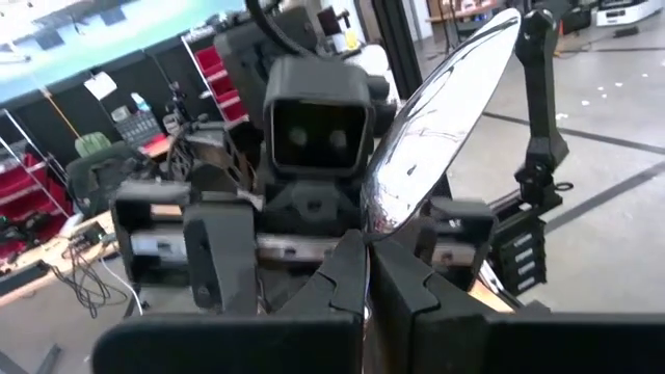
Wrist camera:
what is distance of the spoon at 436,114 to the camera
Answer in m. 0.098 metres
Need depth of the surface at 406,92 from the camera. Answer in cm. 55.7 centimetres
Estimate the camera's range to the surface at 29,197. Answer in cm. 393.7 centimetres
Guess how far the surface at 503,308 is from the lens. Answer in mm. 585 millimetres
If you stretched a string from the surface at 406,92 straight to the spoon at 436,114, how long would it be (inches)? 19.2 inches
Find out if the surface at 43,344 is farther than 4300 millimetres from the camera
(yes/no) No
